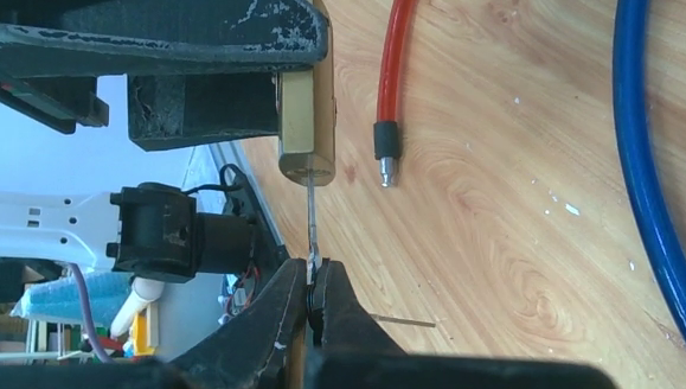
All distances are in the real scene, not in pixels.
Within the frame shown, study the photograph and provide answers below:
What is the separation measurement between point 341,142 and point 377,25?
0.097 meters

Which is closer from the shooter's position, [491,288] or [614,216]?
[614,216]

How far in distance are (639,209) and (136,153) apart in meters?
0.712

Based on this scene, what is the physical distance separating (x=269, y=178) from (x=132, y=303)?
0.477 m

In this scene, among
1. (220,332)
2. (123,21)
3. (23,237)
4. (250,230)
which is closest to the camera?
(220,332)

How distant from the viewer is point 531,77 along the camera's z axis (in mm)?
275

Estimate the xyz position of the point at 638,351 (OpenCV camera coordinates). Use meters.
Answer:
(0.122, 0.065, 0.211)

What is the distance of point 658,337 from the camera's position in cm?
20.5

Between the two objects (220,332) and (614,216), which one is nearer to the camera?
(220,332)

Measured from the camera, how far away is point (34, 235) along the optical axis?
416mm

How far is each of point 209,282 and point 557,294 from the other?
516 mm

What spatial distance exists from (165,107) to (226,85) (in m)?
0.025

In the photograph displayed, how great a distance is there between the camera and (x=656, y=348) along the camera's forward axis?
0.671 feet

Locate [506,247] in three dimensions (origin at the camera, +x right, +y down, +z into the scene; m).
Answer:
(0.087, 0.028, 0.274)

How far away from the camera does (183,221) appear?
47.9cm

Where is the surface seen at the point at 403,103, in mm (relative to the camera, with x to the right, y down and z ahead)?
(42, -64, 365)

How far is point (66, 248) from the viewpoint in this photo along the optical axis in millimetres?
429

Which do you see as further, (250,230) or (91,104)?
(250,230)

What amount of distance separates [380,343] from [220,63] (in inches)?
3.11

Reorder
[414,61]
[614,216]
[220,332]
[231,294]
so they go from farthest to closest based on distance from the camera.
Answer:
[231,294] → [414,61] → [614,216] → [220,332]

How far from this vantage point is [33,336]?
12.282ft

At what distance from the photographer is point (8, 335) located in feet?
12.081

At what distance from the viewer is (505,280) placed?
27.2 centimetres
